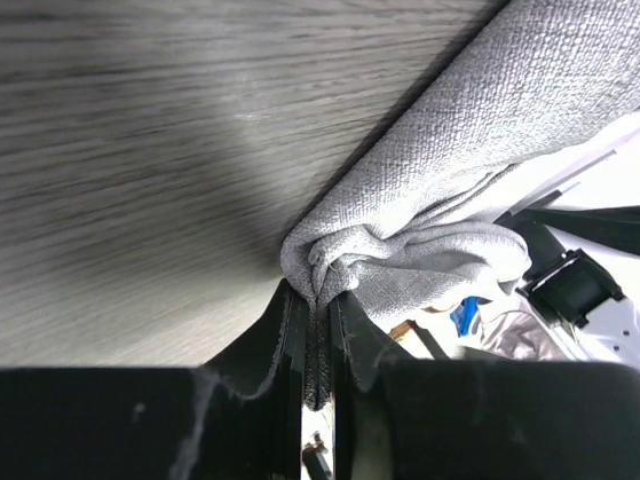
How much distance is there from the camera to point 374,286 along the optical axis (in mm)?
157

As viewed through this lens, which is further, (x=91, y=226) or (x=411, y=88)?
(x=411, y=88)

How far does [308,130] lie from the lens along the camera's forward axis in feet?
0.265

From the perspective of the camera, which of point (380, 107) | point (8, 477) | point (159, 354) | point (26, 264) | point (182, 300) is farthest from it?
point (159, 354)

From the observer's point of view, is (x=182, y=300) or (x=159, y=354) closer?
(x=182, y=300)

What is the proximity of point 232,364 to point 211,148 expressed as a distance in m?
0.036

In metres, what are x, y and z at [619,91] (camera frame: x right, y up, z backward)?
(0.062, 0.031, -0.091)

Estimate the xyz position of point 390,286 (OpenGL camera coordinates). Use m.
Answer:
(0.025, -0.016, -0.158)

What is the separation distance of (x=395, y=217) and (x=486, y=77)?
47 mm

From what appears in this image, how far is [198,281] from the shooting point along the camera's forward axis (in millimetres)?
111

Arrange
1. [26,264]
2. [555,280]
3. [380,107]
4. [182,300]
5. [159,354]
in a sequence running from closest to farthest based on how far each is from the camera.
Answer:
1. [26,264]
2. [380,107]
3. [182,300]
4. [159,354]
5. [555,280]

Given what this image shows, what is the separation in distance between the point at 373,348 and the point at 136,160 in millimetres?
53

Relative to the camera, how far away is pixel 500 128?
0.313 ft

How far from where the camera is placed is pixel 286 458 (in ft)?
0.209

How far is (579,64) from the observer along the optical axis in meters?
0.085

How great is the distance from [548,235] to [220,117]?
545 mm

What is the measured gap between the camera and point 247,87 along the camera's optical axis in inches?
2.42

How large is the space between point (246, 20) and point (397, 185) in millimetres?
61

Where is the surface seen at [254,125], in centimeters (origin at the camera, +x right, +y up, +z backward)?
(-1.0, 1.8, -7.0)

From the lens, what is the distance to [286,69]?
0.063 m

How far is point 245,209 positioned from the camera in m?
0.093

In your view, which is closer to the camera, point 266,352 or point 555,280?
point 266,352

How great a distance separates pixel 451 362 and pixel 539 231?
55.5 cm
